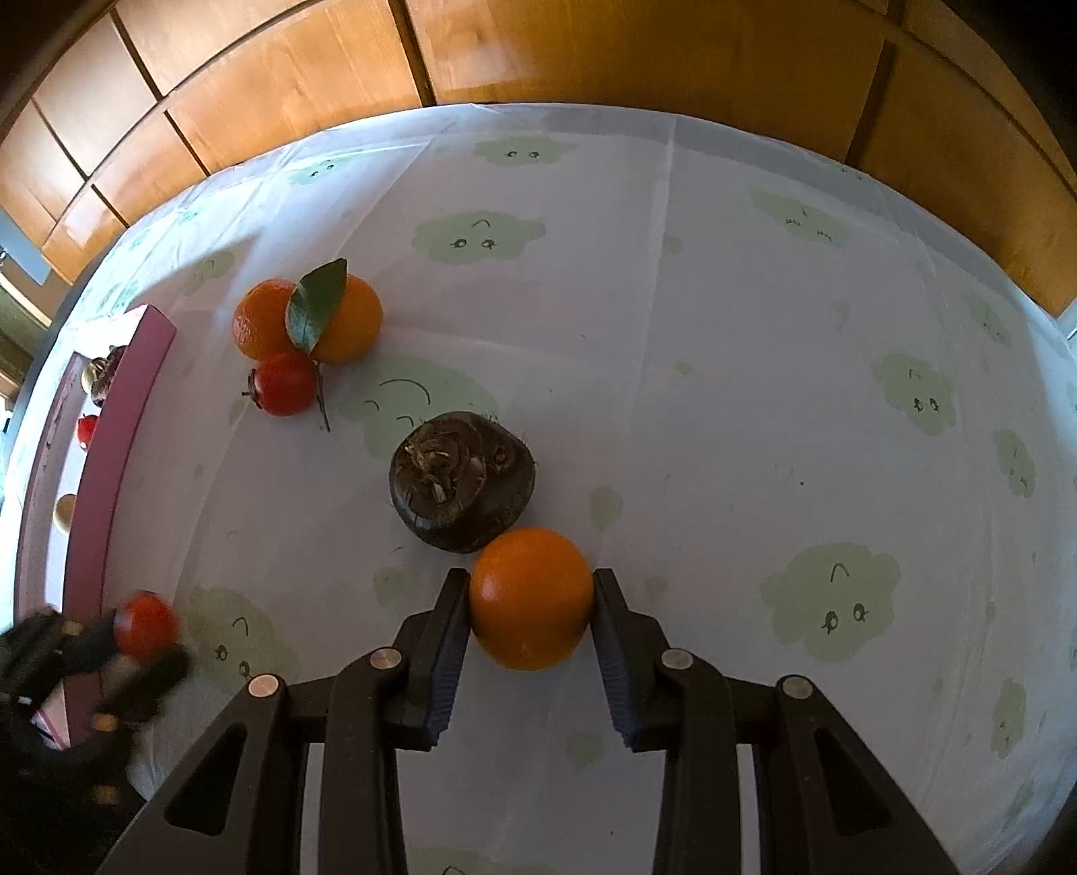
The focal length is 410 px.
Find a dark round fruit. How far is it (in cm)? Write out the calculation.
Position in the image: (462, 475)
Edges: (410, 529), (508, 431)
Size in pixels = √((508 - 410)² + (529 - 431)²) = 139 px
True size ≈ 4.1 cm
Distance = focal length · true size / size in pixels = 410 · 4.1 / 139 = 12.1 cm
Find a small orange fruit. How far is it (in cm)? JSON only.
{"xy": [260, 332], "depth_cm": 14.5}
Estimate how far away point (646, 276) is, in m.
0.16
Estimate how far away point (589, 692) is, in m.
0.11
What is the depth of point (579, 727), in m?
0.11
